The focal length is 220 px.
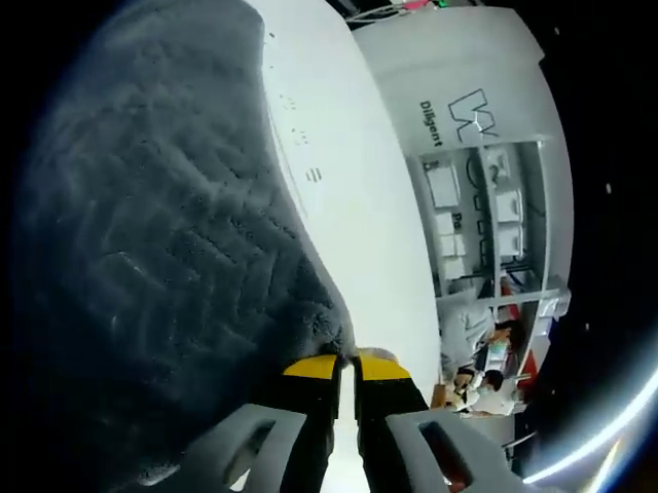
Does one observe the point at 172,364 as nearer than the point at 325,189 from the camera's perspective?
Yes

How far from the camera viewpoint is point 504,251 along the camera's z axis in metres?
1.544

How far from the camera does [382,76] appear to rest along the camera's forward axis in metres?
1.708

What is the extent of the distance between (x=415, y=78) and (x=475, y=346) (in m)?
2.443

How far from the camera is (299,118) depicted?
192 mm

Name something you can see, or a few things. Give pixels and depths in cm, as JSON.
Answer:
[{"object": "ribbed towel", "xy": [175, 236], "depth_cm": 7.9}]

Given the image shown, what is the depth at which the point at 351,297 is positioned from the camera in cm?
23.7

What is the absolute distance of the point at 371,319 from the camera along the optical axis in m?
0.277

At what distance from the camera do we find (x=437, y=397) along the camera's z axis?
729mm

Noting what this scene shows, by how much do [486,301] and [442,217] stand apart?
955 millimetres

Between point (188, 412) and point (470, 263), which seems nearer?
point (188, 412)

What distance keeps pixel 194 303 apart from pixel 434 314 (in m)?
0.873

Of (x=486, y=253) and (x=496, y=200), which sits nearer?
(x=496, y=200)

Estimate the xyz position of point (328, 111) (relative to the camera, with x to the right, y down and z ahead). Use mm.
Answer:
(-18, -197, 250)

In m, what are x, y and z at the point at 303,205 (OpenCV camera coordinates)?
(-0.033, -0.044, 0.186)

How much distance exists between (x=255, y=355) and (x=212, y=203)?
0.080 meters

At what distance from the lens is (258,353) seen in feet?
0.317

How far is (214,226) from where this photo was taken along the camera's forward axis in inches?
3.72
